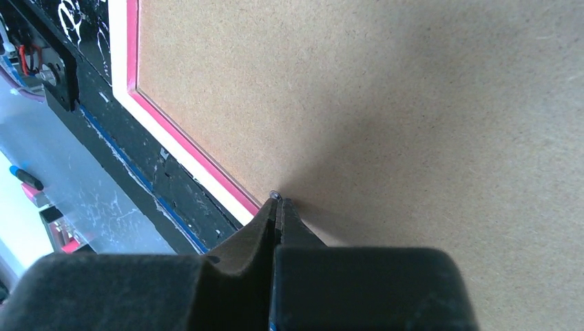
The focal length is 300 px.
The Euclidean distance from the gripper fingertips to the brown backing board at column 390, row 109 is 7.4 cm.
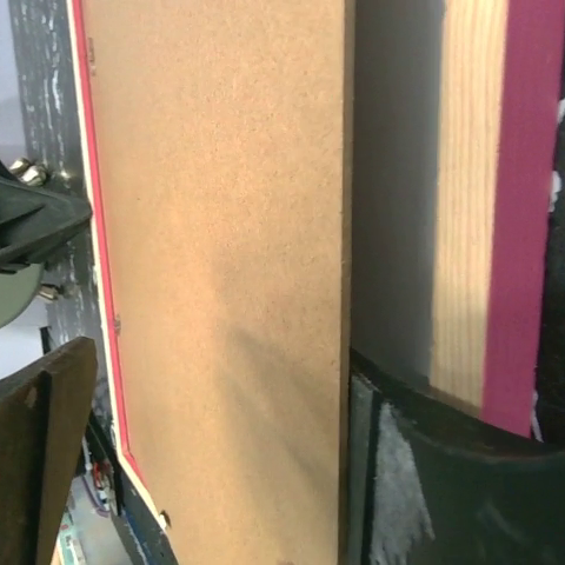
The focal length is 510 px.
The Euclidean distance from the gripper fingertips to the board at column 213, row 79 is 10.4 cm.
